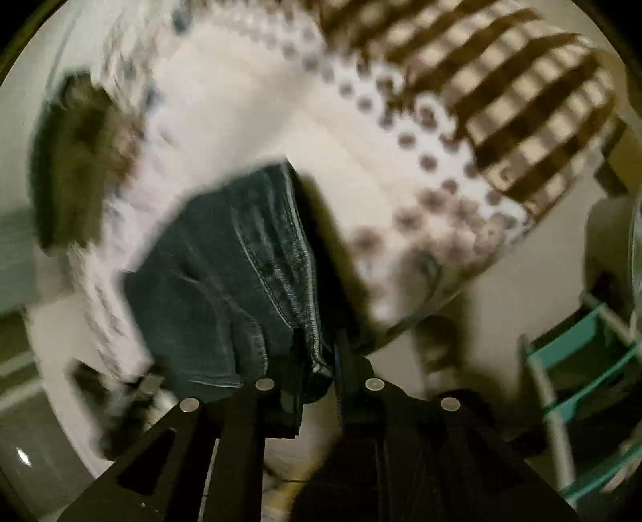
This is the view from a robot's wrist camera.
- What's the spatial distance between pixel (273,226) and the jeans at (224,281) (millimetres)?
- Approx. 69mm
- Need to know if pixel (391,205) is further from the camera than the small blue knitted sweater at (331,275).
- Can't see any small blue knitted sweater
